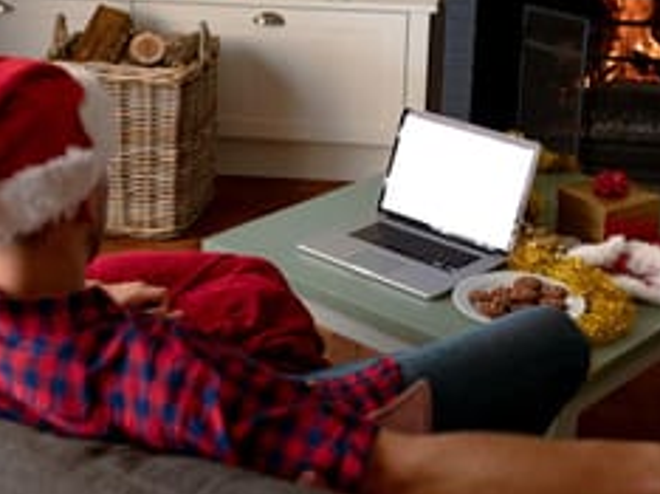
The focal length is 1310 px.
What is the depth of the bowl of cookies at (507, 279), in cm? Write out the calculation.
Edges: (450, 300), (582, 297)
Real size ~ 21.3 cm
Apparent size = sqrt((582 - 450)**2 + (300 - 297)**2) = 132 px
Distance = focal length * real size / apparent size = 1310 * 21.3 / 132 = 211.4 cm
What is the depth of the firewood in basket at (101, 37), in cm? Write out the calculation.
Edges: (75, 36), (131, 35)
Real size ~ 15.3 cm
Apparent size = sqrt((131 - 75)**2 + (36 - 35)**2) = 56 px
Distance = focal length * real size / apparent size = 1310 * 15.3 / 56 = 357.9 cm
